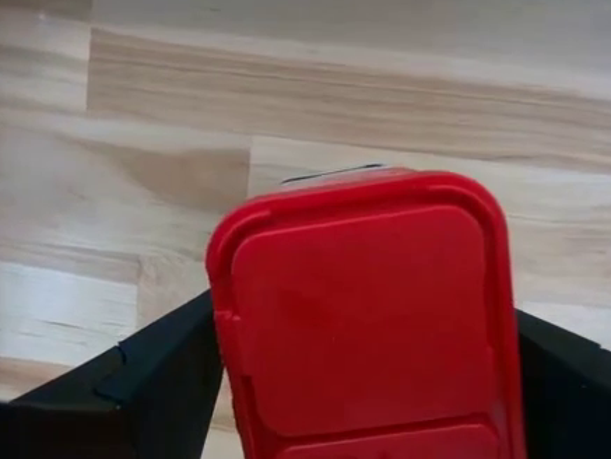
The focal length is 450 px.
How do the spot at column 242, row 374 and the spot at column 554, row 301 compare, which is closer to the camera? the spot at column 242, row 374
Is distance camera to the spot at column 381, row 403 smaller than 0.04 m? Yes or no? no
How far is the spot at column 601, row 354 away from the spot at column 11, row 97? about 0.175 m
